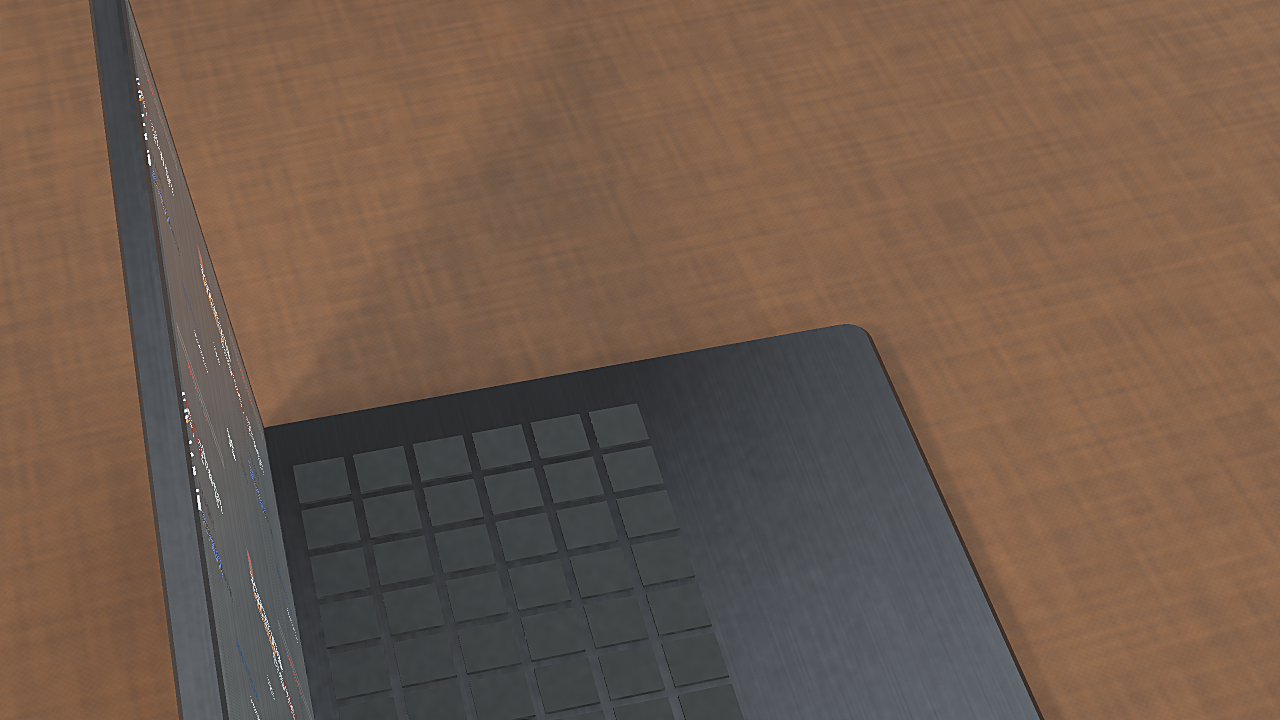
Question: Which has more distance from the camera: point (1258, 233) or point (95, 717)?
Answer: Point (1258, 233).

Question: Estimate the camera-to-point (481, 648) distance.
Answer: 65.7 cm.

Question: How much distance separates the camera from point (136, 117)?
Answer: 53.9 cm.

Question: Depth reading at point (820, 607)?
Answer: 66.8 cm.

